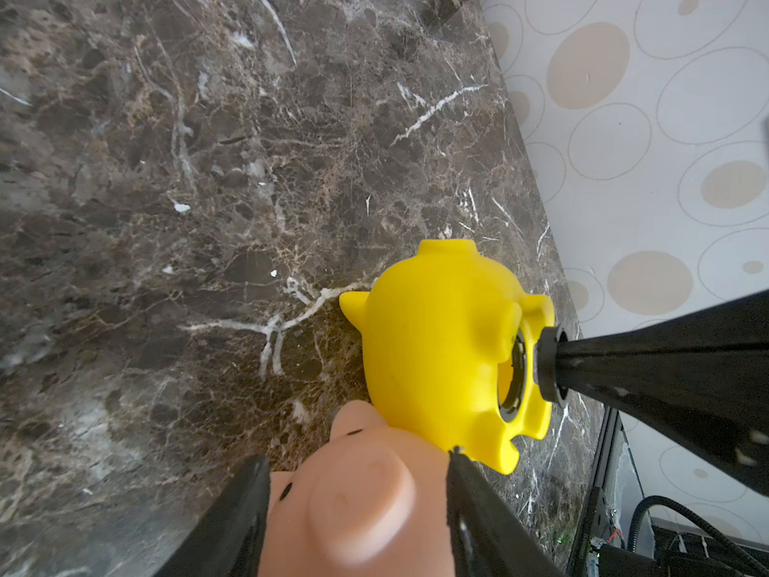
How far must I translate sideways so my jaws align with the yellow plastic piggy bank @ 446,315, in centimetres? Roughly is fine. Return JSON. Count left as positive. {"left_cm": -4}
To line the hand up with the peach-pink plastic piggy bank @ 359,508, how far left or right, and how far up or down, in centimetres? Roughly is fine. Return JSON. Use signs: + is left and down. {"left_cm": 0, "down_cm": 2}
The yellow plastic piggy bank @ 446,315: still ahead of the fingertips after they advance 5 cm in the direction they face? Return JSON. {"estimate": true}
